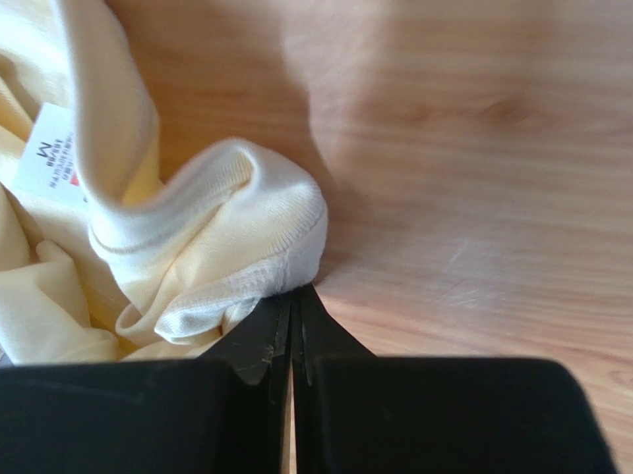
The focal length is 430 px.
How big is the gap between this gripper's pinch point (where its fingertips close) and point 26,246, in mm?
100

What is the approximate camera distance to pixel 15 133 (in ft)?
0.431

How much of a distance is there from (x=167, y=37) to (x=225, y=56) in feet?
0.050

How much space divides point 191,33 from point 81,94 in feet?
0.102

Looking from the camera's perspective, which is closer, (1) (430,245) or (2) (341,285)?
(1) (430,245)

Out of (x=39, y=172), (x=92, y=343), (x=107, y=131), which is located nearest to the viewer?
(x=107, y=131)

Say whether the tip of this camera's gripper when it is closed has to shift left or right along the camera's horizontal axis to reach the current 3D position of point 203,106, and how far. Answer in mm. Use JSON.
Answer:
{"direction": "left", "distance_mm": 21}

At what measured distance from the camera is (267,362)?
0.076 m

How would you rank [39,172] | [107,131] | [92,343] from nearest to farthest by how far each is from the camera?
1. [107,131]
2. [39,172]
3. [92,343]

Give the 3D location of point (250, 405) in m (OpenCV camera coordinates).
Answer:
(-0.007, 0.018, 0.045)

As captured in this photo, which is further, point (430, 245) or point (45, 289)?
point (45, 289)

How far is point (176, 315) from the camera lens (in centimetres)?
12.1

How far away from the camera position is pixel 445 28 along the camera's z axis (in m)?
0.081

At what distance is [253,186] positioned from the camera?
10.9cm

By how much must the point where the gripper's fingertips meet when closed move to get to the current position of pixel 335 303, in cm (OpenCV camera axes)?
(1.5, 0.7, 0.6)

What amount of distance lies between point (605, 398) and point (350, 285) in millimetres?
95

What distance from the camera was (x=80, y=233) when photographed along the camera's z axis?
145mm

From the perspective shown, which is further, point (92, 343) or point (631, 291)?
point (92, 343)

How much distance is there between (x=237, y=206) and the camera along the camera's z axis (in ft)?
0.374

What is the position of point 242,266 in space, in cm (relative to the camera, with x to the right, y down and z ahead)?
(-2.0, 0.8, 11.5)

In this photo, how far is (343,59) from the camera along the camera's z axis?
91 millimetres

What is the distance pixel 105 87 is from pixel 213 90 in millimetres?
27

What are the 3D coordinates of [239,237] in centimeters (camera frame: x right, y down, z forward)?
(-2.1, 0.0, 11.5)

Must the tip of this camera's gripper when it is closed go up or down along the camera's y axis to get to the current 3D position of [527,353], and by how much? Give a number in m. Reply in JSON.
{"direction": "down", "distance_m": 0.022}

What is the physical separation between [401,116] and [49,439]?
88 mm

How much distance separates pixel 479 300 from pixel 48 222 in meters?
0.147

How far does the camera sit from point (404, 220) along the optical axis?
0.387 feet
